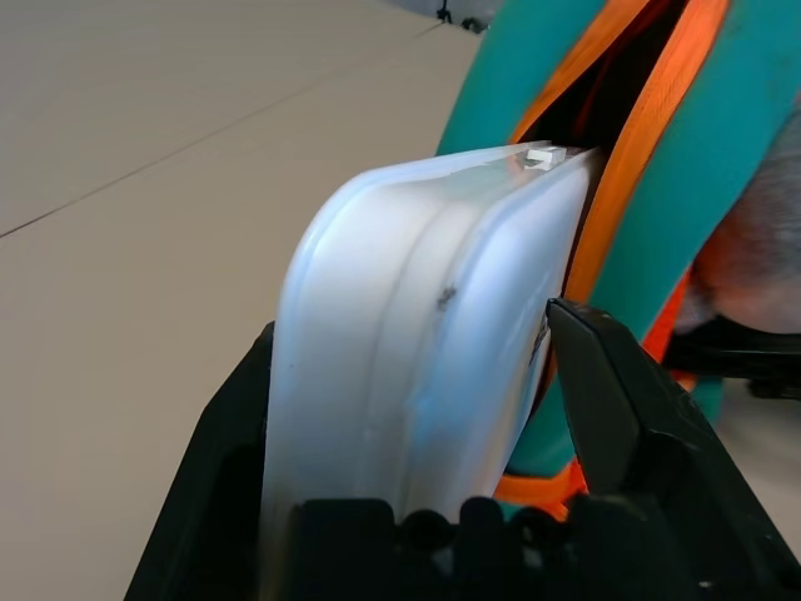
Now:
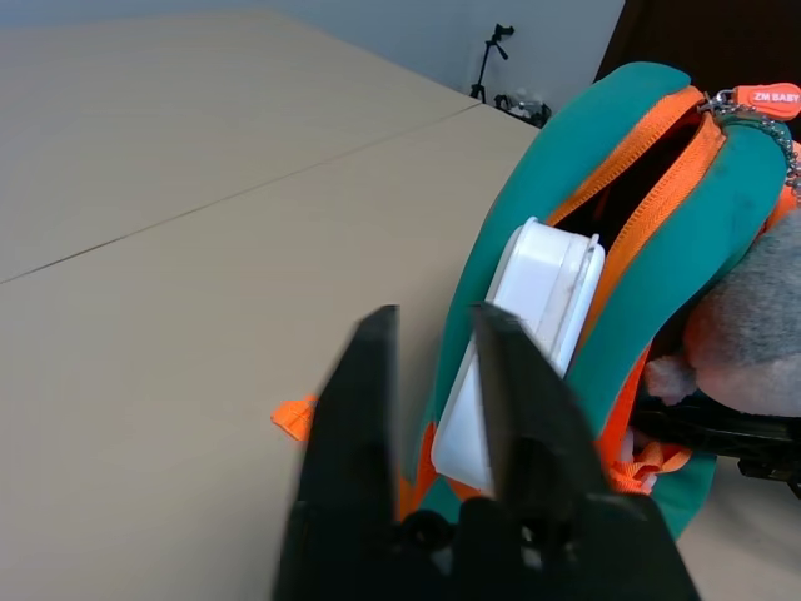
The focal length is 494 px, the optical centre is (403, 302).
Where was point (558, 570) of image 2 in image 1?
on the gripper
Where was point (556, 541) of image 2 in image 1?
on the gripper
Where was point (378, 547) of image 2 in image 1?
on the gripper
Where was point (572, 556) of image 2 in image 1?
on the gripper
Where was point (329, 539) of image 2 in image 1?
on the gripper
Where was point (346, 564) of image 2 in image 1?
on the gripper
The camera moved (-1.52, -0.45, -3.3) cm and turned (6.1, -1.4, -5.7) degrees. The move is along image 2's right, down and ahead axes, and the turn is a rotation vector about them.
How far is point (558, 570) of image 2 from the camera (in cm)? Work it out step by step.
Same point in image 1: it moves with the camera, so can't triangulate
Depth ≈ 5.8 cm
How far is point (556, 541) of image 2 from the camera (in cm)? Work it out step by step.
Same point in image 1: it moves with the camera, so can't triangulate
Depth ≈ 6.1 cm
